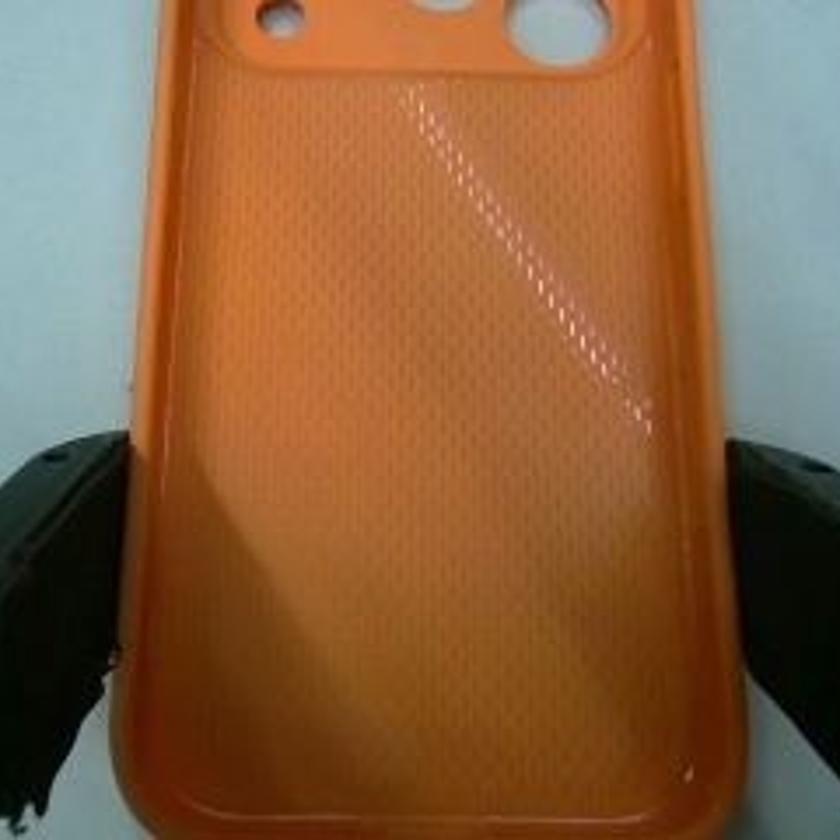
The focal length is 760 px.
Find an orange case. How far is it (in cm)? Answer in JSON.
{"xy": [432, 624], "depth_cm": 8.7}
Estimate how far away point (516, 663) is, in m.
0.09
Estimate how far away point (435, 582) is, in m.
0.09
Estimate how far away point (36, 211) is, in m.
0.11
